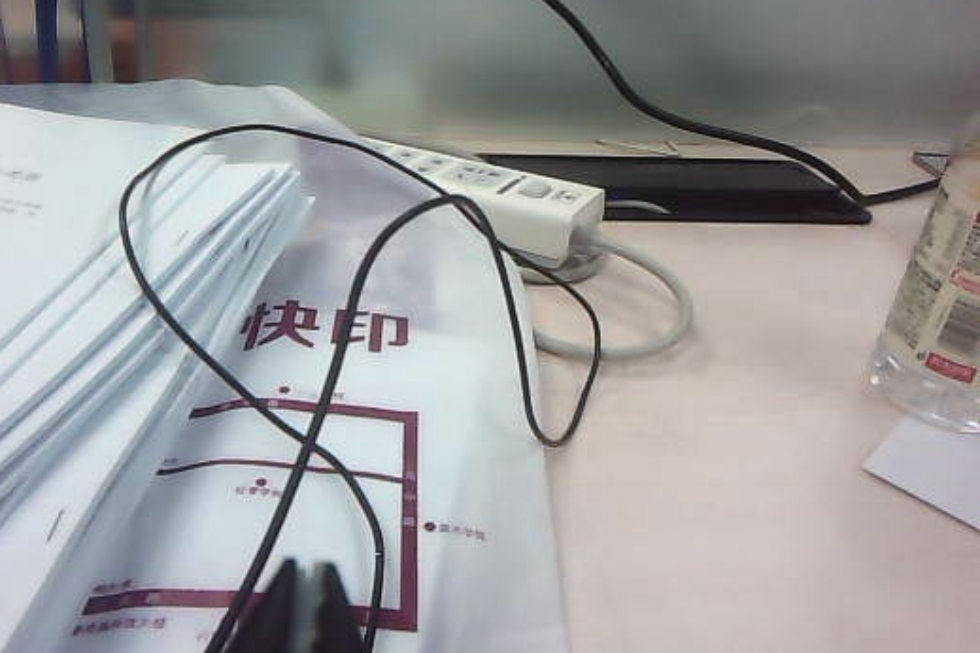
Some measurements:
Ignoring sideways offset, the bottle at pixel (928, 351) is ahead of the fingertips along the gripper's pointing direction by 24.4 centimetres.
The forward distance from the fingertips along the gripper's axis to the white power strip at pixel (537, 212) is 35.8 centimetres.
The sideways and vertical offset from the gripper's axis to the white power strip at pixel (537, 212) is 8.7 centimetres to the right and 14.1 centimetres down.
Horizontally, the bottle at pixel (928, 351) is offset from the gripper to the right.
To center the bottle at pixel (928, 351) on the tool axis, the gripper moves 24.3 centimetres to the right and 15.1 centimetres down.
